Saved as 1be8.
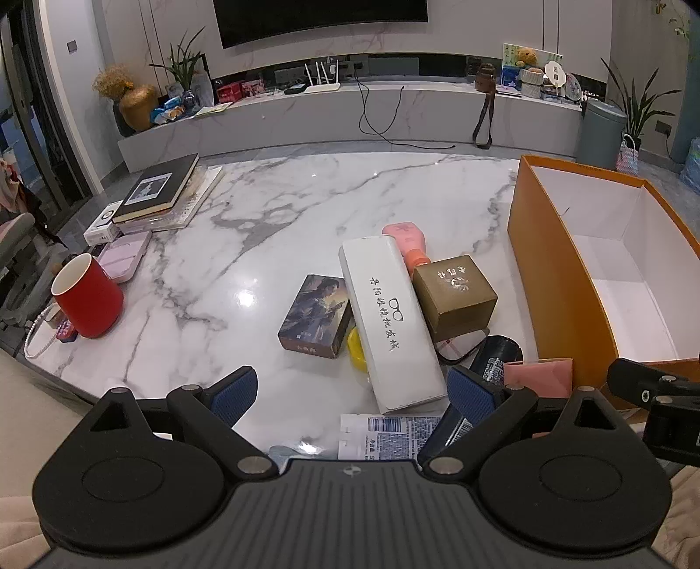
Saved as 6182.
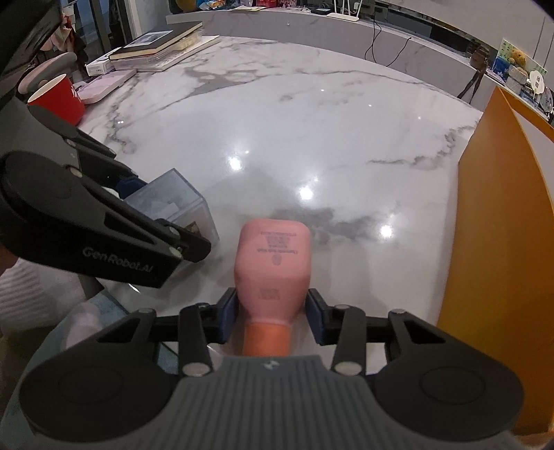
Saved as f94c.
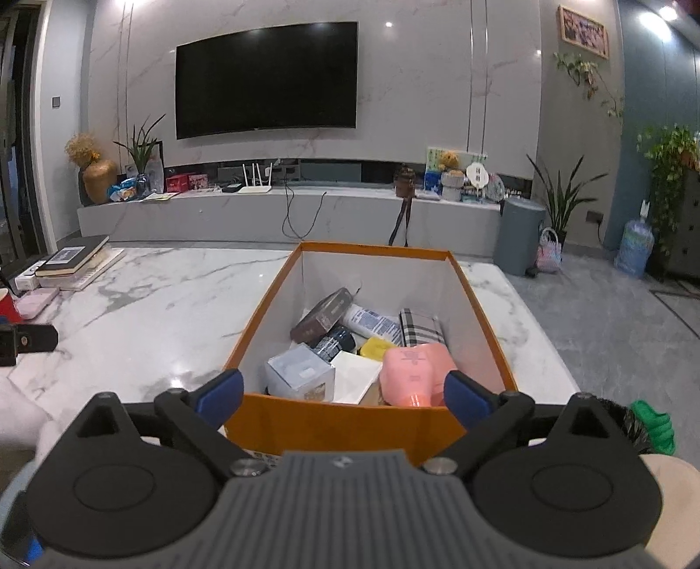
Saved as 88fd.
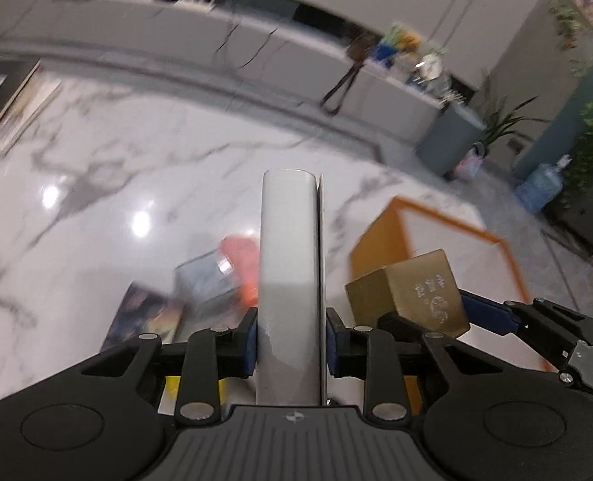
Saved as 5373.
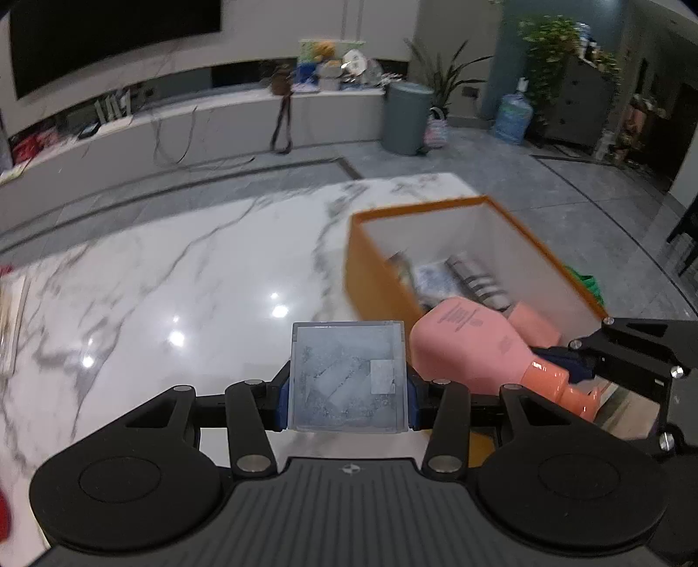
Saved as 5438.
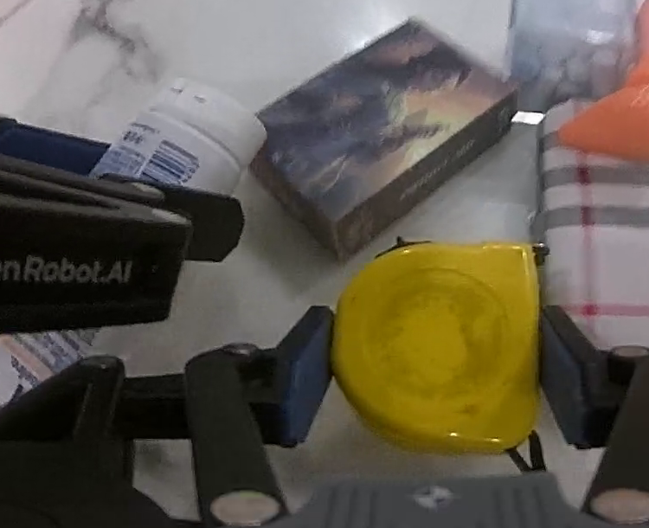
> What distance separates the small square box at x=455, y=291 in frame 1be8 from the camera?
27.9 centimeters
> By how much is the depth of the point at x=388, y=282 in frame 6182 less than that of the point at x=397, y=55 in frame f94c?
119.7 centimeters
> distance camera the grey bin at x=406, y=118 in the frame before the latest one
150.0 centimeters
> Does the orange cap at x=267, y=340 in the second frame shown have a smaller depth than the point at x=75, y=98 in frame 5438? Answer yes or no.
Yes
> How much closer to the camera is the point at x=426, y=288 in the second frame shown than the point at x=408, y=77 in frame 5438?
5.0 centimeters
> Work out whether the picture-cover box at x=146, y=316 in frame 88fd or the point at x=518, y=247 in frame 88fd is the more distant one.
The point at x=518, y=247 in frame 88fd
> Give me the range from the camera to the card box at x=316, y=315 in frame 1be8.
32.0 centimeters
